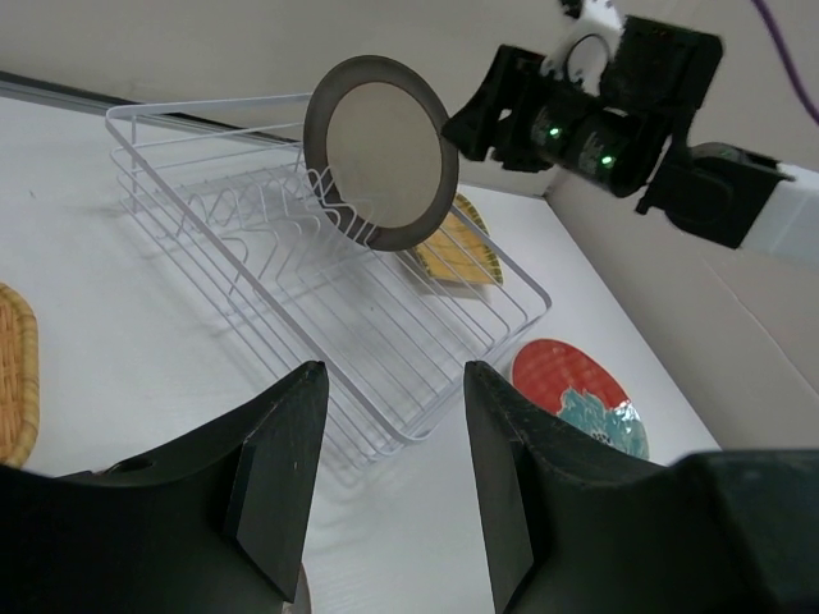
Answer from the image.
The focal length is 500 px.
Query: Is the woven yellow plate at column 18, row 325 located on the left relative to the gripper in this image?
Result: Yep.
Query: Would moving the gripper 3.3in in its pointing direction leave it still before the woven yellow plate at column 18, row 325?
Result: Yep.
